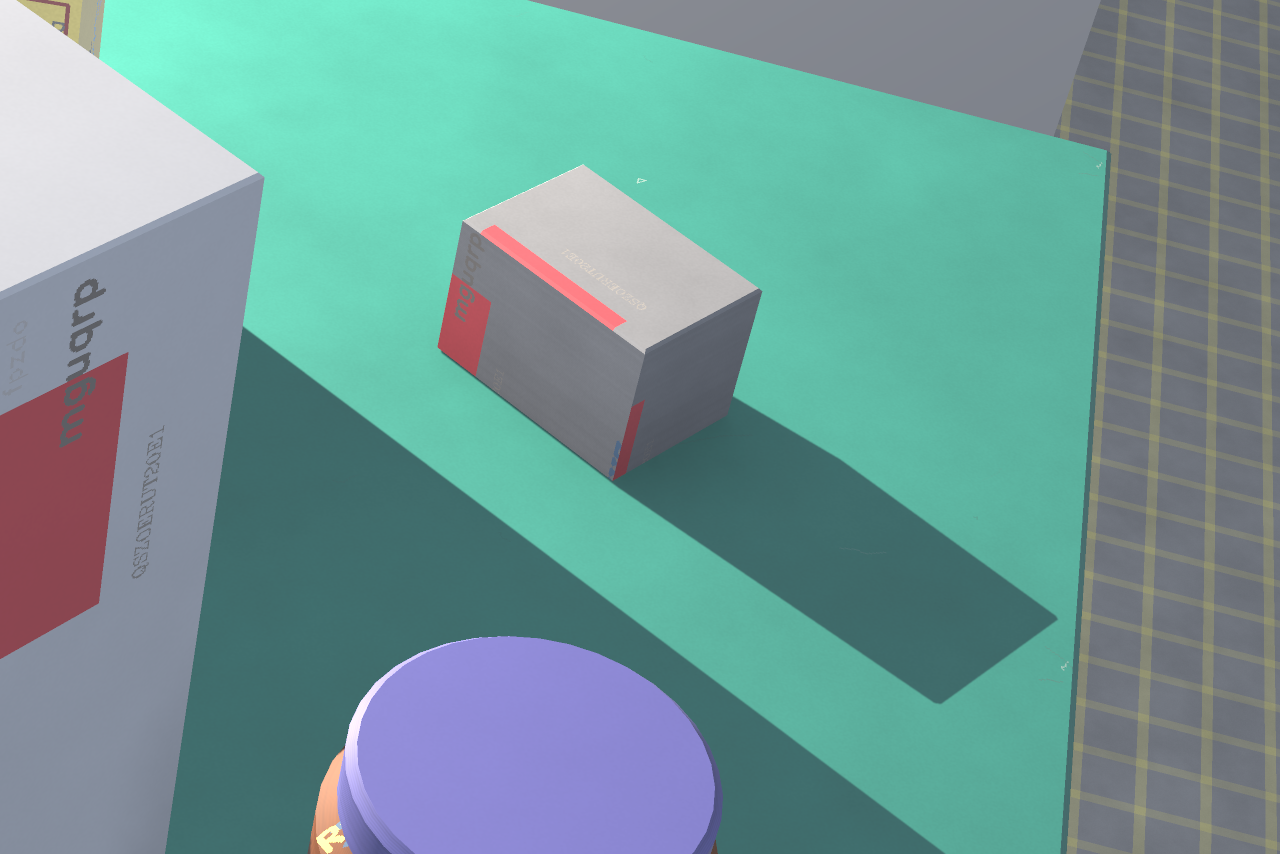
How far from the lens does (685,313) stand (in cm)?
76.8

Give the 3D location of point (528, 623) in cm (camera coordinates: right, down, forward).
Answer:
(-2.7, 4.8, 73.4)

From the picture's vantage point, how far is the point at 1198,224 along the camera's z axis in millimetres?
2462

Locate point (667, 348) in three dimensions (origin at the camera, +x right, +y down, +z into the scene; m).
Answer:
(0.007, -0.020, 0.760)

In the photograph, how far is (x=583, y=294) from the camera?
765 millimetres

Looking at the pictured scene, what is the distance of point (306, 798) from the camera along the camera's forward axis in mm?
677

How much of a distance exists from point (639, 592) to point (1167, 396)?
5.166 feet

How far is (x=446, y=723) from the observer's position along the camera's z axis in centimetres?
57.1

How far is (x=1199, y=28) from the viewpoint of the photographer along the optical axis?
2707mm

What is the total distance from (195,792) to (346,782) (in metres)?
0.122

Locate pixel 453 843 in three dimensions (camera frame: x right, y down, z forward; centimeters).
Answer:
(-3.4, 7.5, 54.8)

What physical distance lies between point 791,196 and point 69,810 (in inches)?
15.80

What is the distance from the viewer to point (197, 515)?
0.527m

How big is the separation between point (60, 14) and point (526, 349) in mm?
151

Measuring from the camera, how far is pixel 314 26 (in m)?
0.914

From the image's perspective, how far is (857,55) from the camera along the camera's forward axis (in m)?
1.207

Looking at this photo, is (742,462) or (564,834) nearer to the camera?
(564,834)

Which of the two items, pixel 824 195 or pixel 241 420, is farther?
pixel 824 195

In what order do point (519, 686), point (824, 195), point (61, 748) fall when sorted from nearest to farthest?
point (61, 748), point (519, 686), point (824, 195)

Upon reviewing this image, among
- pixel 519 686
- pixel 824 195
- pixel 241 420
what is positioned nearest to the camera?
pixel 519 686

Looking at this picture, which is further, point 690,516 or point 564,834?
point 690,516

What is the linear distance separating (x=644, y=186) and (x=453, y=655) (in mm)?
323

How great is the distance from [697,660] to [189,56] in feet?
0.882
